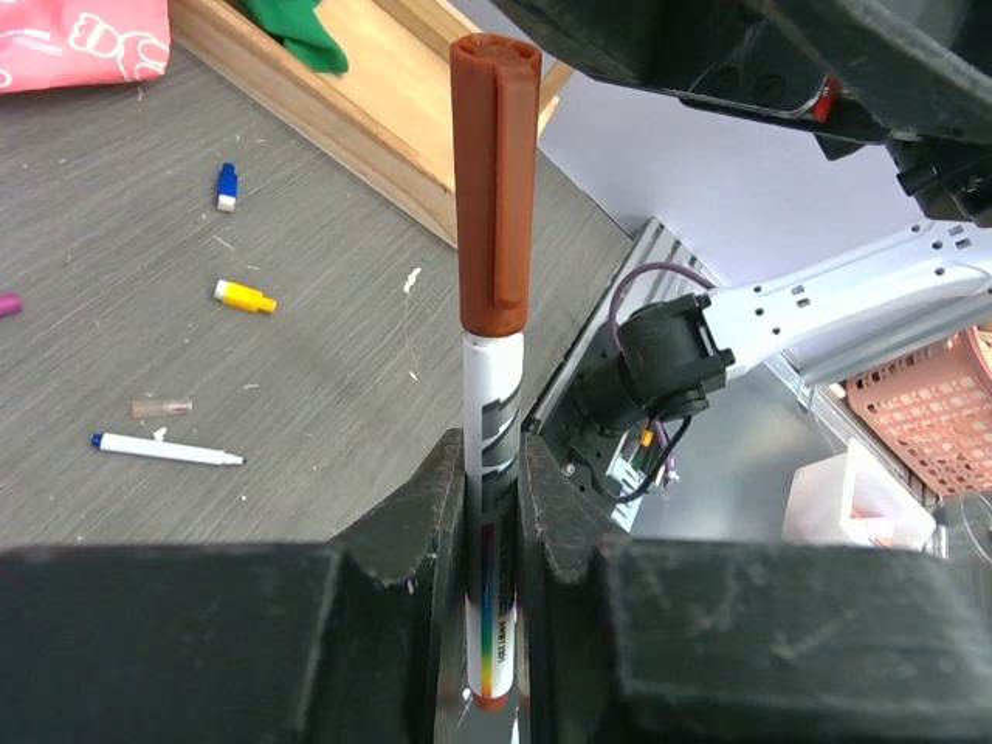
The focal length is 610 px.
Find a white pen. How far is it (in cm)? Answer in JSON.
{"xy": [109, 442], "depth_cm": 34.9}
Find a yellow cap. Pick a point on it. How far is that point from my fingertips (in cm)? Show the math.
Where the fingertips would meet: at (487, 444), depth: about 14.9 cm
Yellow cap: at (236, 295), depth: about 42.2 cm
Forward = object depth - fingertip depth = 42.2 - 14.9 = 27.3 cm
Right of the fingertips: about -18.0 cm
Down from the fingertips: about -7.3 cm
Total distance = sqrt(forward^2 + right^2 + down^2) = sqrt(27.3^2 + (-18.0)^2 + (-7.3)^2) = 33.5 cm
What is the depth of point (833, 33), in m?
0.07
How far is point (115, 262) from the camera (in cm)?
39.8
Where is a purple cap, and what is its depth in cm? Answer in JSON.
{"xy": [8, 301], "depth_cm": 34.8}
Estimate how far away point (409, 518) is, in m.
0.09
